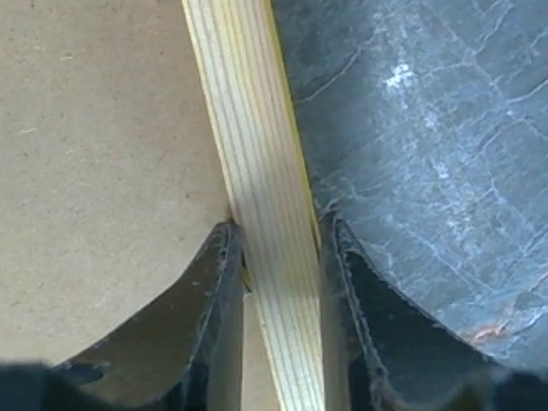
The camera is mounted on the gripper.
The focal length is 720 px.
Depth of the spot at pixel column 415, row 2 from the viewer? I need it in cm. Reply in plain English. Its depth is about 15 centimeters.
How far does the camera sit from the spot at pixel column 423, row 62? I need it in cm. Reply in plain English. Somewhere near 15 centimeters.
closer to camera: the spot at pixel column 520, row 268 or the spot at pixel column 345, row 259? Reply in plain English. The spot at pixel column 345, row 259 is closer.
Find the distance between the spot at pixel column 187, row 55 and the camera. I need it in cm. Reply in plain English. Estimated at 15 centimeters.
what depth is the spot at pixel column 35, row 291 at
I need it in cm. Reply in plain English. 16 centimeters from the camera.
distance camera the spot at pixel column 124, row 81
I need it in cm. Reply in plain English. Looks like 15 centimeters.
